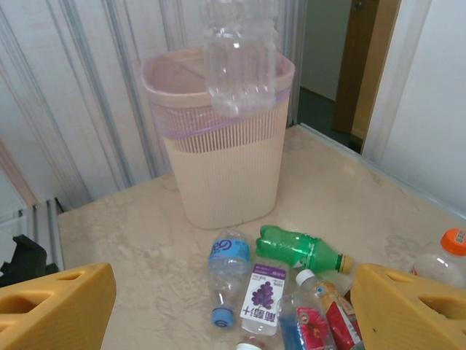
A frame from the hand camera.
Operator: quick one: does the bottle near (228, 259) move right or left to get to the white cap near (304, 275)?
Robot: right
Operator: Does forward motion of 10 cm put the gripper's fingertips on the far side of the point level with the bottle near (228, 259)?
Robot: No
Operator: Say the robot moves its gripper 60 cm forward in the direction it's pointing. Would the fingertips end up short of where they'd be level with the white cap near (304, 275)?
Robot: No
